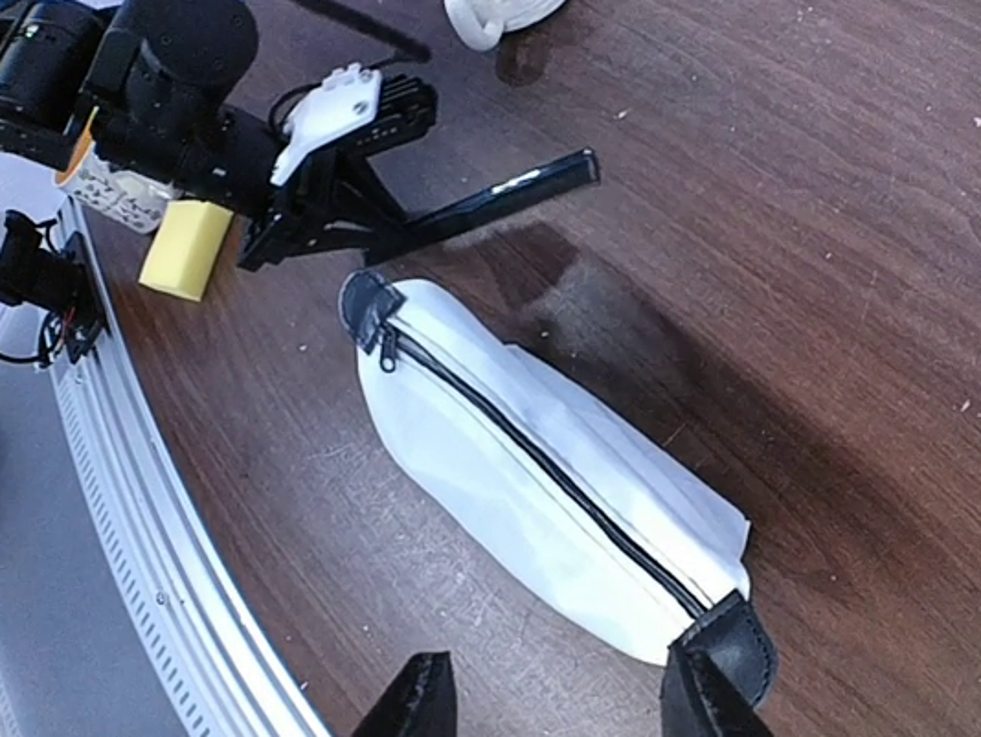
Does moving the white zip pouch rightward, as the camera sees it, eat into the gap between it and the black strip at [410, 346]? no
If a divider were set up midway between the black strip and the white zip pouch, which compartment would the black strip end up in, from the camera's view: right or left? left
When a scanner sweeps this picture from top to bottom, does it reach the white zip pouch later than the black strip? yes
